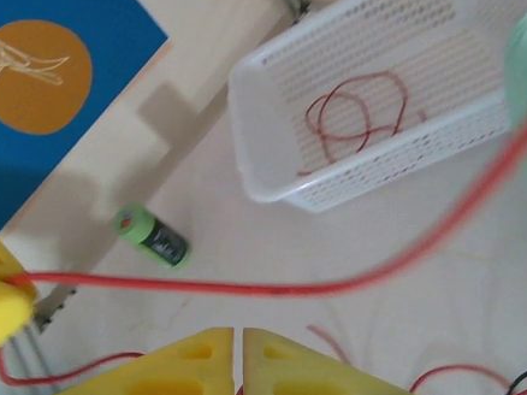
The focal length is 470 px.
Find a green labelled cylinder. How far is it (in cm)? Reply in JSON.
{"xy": [136, 224], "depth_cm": 58.1}
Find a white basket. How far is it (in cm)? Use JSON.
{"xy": [433, 24], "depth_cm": 62.1}
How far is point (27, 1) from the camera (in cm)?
62.8
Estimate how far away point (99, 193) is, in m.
0.79
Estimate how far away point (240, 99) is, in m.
0.62
